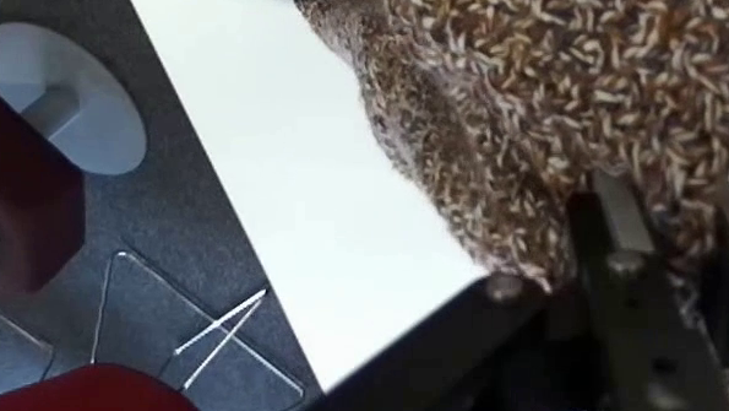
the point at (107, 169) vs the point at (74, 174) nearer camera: The point at (74, 174).
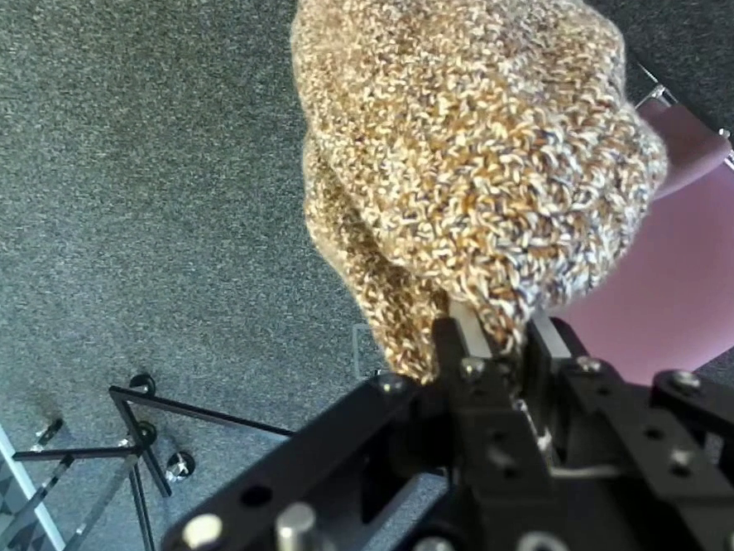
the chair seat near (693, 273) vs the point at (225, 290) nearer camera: The chair seat near (693, 273).
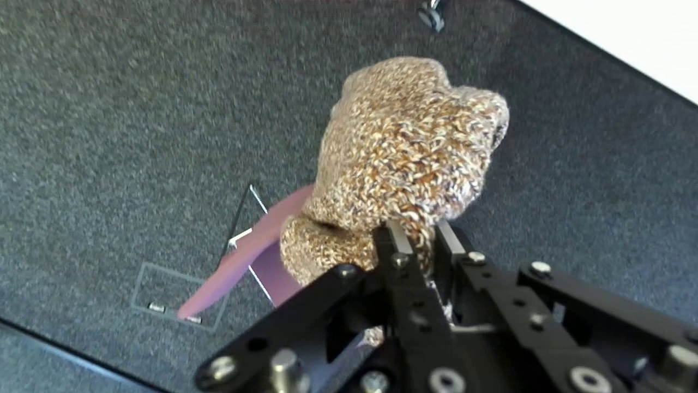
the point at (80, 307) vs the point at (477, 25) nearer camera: The point at (477, 25).
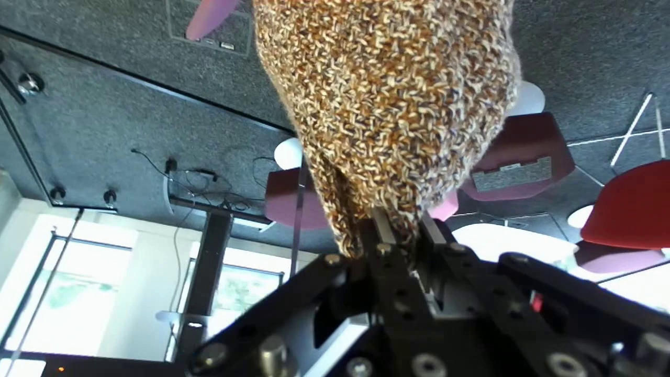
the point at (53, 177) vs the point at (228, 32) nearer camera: The point at (228, 32).
